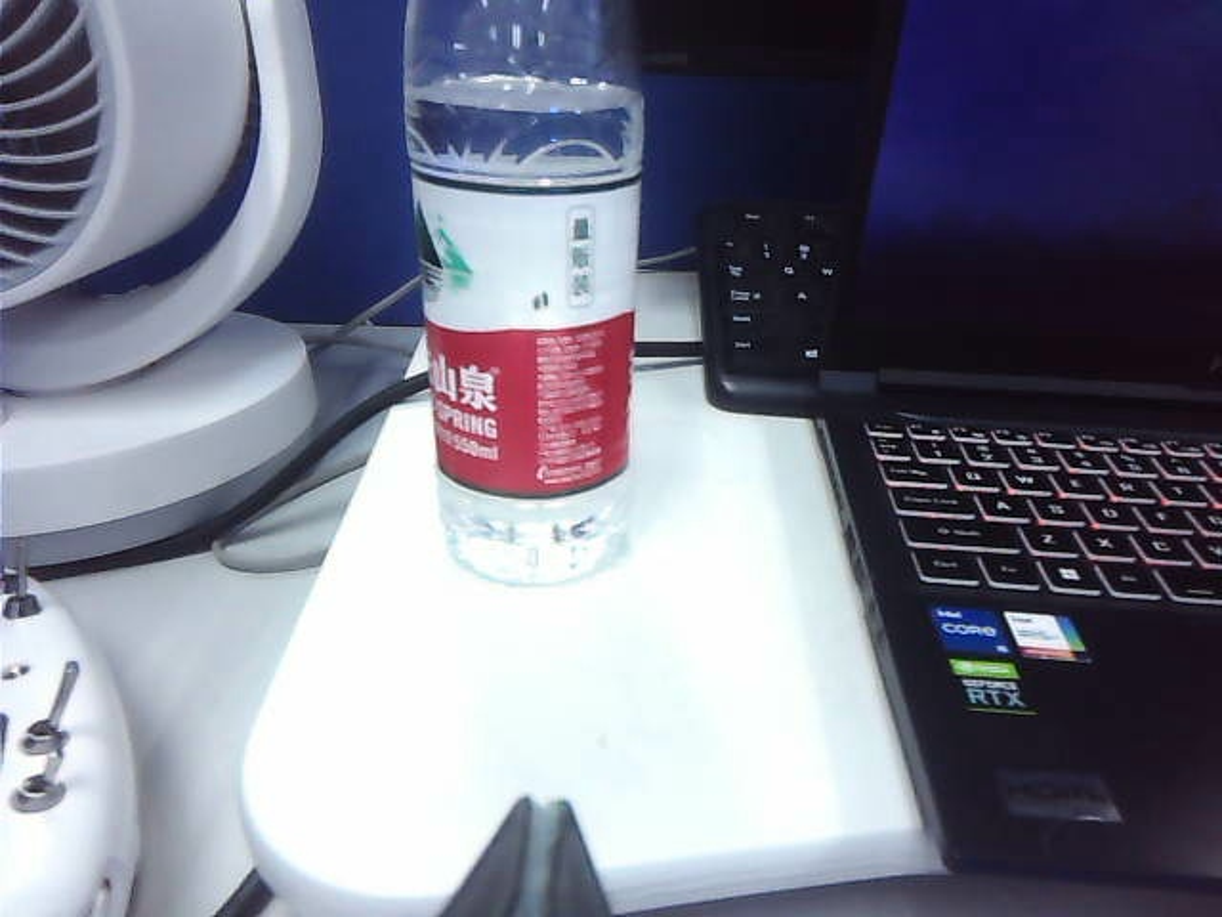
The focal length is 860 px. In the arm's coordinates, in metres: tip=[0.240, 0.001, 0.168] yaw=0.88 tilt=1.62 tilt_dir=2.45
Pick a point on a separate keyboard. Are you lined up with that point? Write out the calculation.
Separate keyboard: pixel (772, 306)
Where the gripper would land if lowered straight down: below the image
Offset right in the image ≈ 0.077 m
Offset up in the image ≈ 0.351 m
Image right, in the arm's axes = (cos(yaw), sin(yaw)) = (cos(0.88), sin(0.88)) = (0.637, 0.771)
Image up, in the arm's axes = (-sin(yaw), cos(yaw)) = (-0.771, 0.637)
Move = offset right * image right + offset up * image up = 0.077 * (0.637, 0.771) + 0.351 * (-0.771, 0.637) = (-0.222, 0.283) m
Goal = tip + move = (0.240, 0.001) + (-0.222, 0.283) = (0.018, 0.284) m
Length of the move = sqrt((-0.222)^2 + 0.283^2) = 0.360 m
Lined up (within 0.02 m)? 0.360 >= 0.02, so no
